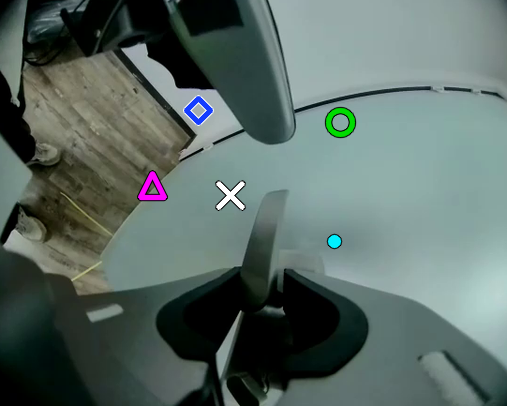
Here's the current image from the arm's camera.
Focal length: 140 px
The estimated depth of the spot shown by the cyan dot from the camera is 23.6 cm.
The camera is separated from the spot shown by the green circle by 40.4 cm.
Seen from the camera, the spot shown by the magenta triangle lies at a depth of 90.4 cm.
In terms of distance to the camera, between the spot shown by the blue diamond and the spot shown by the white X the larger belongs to the spot shown by the blue diamond.
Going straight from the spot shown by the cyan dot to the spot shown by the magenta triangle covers 112.1 cm.
